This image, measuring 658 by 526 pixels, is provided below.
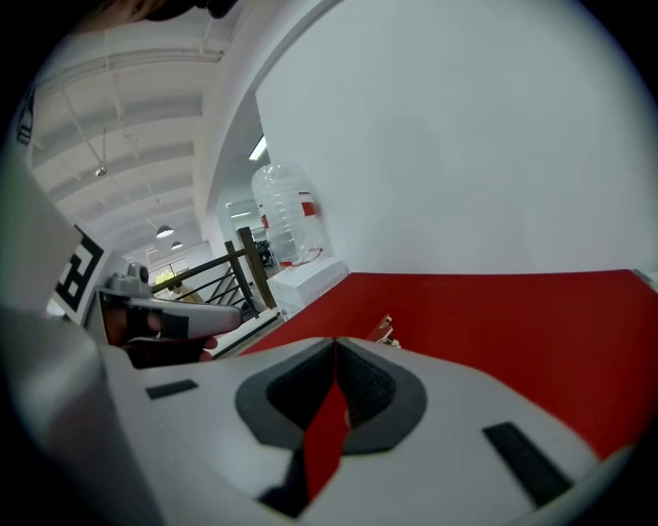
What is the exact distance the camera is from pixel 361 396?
0.235 feet

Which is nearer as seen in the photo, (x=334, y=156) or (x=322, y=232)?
(x=334, y=156)

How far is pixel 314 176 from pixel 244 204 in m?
4.64

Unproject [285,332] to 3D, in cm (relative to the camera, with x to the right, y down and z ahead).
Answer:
(-14.1, 21.7, 43.5)

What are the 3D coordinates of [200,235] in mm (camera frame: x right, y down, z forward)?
(-4879, -936, 4748)

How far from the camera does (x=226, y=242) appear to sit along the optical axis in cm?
280.4

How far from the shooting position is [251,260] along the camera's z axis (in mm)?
1924

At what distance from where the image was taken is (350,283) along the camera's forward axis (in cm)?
64.8

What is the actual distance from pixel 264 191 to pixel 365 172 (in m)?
0.40

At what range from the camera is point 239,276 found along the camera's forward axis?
187.3cm

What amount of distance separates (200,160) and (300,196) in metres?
3.37

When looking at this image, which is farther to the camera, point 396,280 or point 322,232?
point 322,232

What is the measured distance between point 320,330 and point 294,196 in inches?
19.58

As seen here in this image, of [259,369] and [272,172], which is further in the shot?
[272,172]

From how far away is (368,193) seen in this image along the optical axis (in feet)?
1.79

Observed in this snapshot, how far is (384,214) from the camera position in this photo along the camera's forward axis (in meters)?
0.54

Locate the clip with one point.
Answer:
[388, 332]

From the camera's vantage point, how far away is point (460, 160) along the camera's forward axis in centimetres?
31.4
